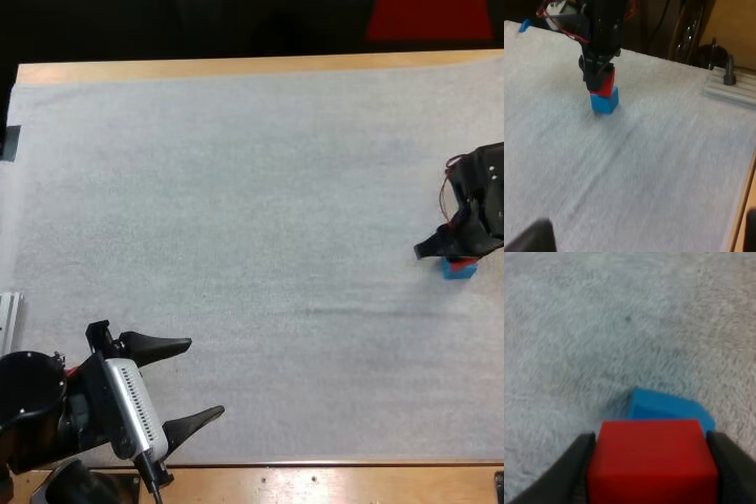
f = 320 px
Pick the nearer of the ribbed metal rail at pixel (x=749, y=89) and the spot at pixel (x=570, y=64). the ribbed metal rail at pixel (x=749, y=89)
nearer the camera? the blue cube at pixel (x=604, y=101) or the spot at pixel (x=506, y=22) the blue cube at pixel (x=604, y=101)
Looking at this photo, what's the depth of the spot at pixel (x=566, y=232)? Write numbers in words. forty-five centimetres
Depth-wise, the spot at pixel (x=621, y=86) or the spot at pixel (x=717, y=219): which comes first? the spot at pixel (x=717, y=219)
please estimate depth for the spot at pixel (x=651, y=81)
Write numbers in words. sixty-five centimetres
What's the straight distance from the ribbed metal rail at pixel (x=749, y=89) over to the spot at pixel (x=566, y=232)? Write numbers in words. forty-one centimetres
